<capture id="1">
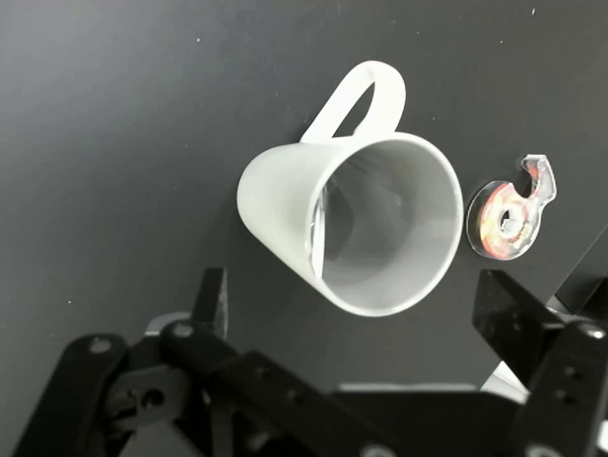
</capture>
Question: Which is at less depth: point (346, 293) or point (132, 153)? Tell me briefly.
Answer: Point (346, 293), by the look of it.

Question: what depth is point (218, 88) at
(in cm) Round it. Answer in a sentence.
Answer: Point (218, 88) sits about 30 centimeters away.

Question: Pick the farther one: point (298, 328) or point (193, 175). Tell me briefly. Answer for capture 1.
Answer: Point (298, 328).

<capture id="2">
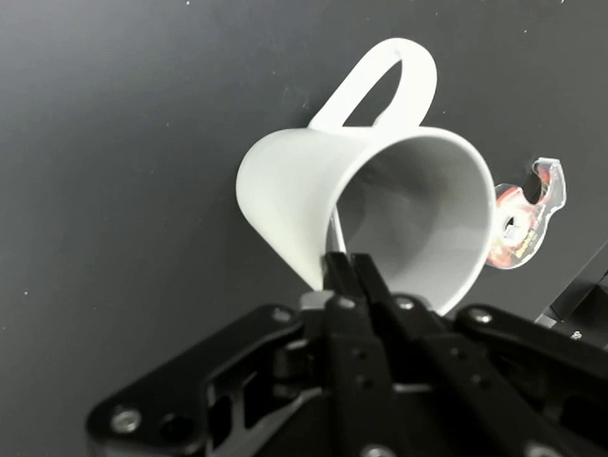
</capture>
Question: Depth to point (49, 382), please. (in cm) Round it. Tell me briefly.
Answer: Estimated at 27 centimeters.

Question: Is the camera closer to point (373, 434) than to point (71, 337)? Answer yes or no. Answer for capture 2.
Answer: yes

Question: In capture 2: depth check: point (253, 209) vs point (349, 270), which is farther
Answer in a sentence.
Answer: Point (253, 209) is the farther one.

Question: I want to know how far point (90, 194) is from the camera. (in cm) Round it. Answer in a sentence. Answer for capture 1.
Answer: Its depth is about 28 centimeters.

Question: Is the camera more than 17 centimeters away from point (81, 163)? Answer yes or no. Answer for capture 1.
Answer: yes

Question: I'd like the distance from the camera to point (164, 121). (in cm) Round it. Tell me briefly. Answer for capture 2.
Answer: 26 centimeters.

